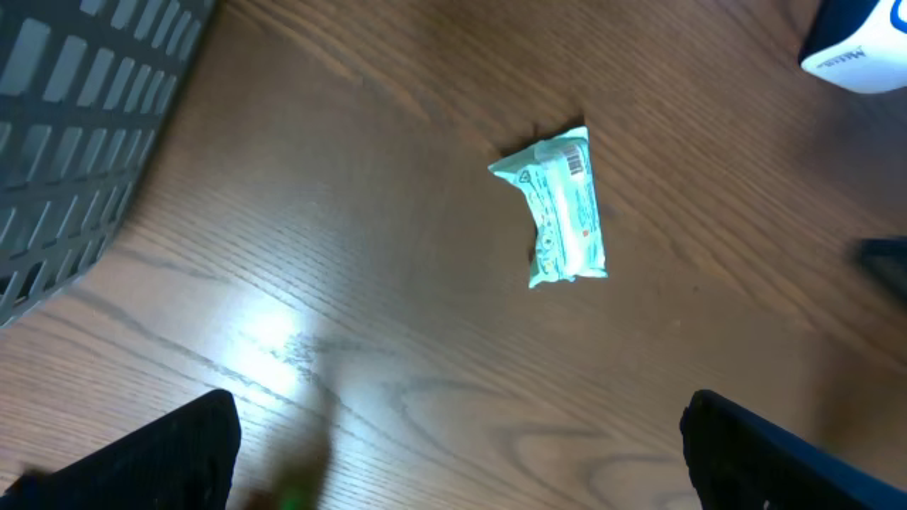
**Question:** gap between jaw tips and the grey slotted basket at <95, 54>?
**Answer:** 21.4 centimetres

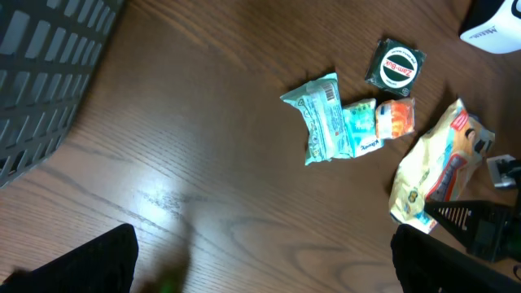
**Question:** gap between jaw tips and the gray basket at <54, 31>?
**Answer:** 22.5 centimetres

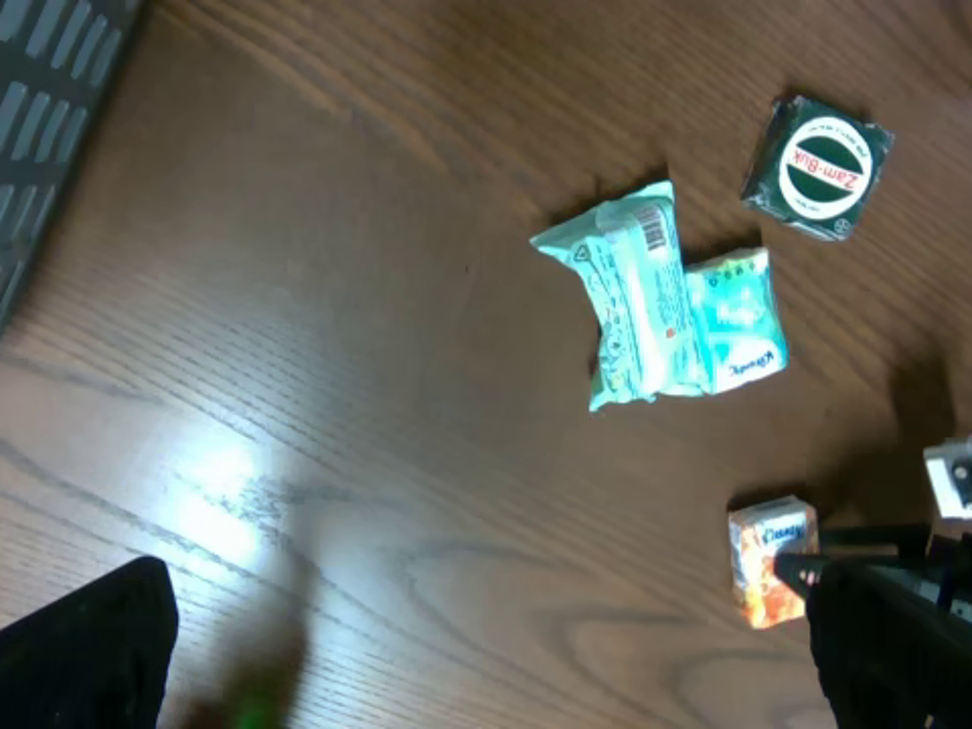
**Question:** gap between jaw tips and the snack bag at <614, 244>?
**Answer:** 27.7 centimetres

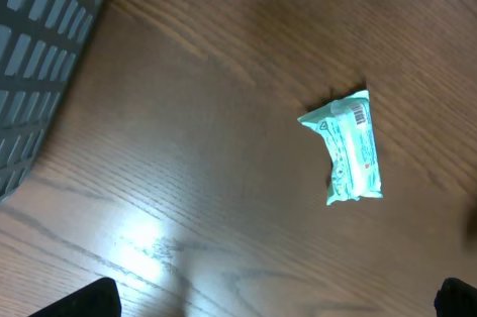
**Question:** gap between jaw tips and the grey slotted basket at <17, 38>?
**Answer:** 21.4 centimetres

